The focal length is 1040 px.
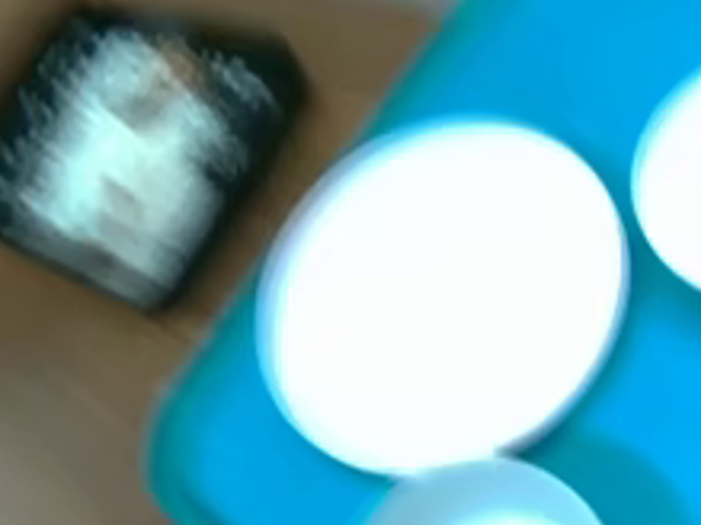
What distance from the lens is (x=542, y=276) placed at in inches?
19.55

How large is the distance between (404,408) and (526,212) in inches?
4.48

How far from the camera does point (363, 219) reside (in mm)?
563

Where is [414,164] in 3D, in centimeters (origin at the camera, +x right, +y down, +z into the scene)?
(3.4, -5.2, 55.8)

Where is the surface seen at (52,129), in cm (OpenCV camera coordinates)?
(-21.9, -9.7, 76.3)

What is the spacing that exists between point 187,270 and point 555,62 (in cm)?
24.3

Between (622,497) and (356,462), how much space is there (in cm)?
12.5

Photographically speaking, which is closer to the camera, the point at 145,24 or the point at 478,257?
the point at 478,257

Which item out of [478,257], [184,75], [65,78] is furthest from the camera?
[65,78]

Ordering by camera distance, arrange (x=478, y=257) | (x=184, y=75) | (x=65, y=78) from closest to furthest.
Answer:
(x=478, y=257)
(x=184, y=75)
(x=65, y=78)

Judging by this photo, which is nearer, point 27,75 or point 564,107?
point 564,107

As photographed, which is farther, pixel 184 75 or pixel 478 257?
pixel 184 75

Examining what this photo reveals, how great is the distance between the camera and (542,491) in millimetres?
423

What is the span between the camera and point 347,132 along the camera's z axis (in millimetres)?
622

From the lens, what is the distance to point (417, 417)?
19.51 inches

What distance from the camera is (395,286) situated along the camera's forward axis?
0.54 metres

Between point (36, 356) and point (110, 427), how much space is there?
9.3 centimetres

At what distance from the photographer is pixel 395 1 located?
0.66 m

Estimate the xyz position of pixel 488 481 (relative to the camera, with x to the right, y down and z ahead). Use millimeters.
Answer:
(57, 92, 433)

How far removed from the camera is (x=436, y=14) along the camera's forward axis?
632mm

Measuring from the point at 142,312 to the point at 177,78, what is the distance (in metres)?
0.17

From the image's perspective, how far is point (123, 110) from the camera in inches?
28.72

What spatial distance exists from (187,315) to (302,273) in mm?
93
